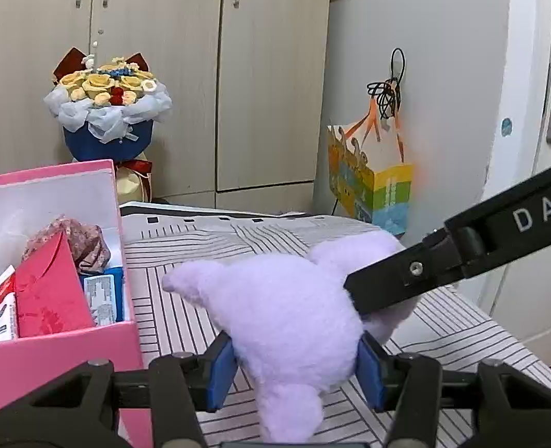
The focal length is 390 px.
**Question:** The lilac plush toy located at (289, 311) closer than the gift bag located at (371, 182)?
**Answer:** Yes

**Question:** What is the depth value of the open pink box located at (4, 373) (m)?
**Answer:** Its depth is about 0.134 m.

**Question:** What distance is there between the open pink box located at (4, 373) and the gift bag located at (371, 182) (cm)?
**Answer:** The distance is about 76.1 cm.

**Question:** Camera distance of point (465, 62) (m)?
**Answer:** It's roughly 0.665 m from the lens.

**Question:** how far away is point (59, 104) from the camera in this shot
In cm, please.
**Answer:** 63.9 cm or so.

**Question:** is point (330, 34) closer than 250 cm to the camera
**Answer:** Yes

